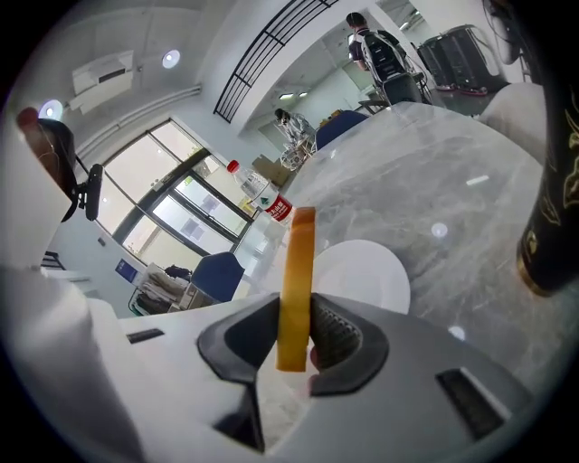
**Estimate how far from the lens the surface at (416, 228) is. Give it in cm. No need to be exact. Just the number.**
14

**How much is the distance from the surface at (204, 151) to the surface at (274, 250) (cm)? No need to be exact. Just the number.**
470

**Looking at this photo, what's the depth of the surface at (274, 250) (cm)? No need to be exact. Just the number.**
36

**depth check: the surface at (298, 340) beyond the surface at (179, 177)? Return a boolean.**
false

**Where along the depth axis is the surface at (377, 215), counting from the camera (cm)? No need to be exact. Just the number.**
20

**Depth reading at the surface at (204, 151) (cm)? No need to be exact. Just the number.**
341

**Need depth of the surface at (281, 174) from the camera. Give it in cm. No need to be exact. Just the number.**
463

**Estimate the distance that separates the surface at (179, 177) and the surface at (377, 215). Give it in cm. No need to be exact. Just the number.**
434

